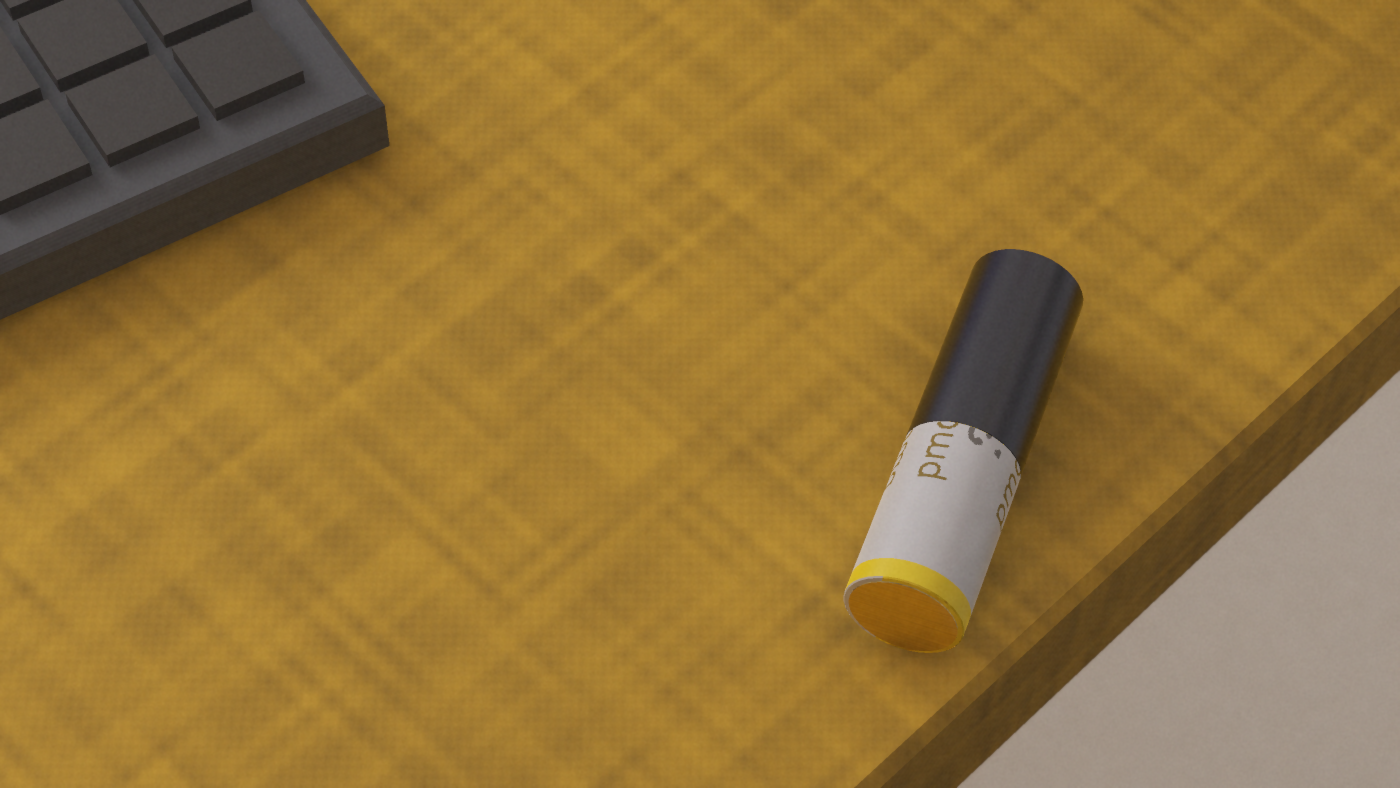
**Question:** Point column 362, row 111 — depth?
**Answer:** The distance between the camera and point column 362, row 111 comes out to 450 mm.

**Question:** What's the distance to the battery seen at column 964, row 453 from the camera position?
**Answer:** Relative to the camera, the battery seen at column 964, row 453 sits at a depth of 403 mm.

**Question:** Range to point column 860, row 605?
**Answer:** Point column 860, row 605 appears at a camera distance of 399 mm.

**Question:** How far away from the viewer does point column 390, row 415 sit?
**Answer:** In this image, the depth of point column 390, row 415 is roughly 429 mm.

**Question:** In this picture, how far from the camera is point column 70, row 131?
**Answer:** From the viewpoint of this photo, point column 70, row 131 is 444 mm away.

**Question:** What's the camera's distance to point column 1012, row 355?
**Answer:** Measured from the camera, point column 1012, row 355 is 414 mm away.

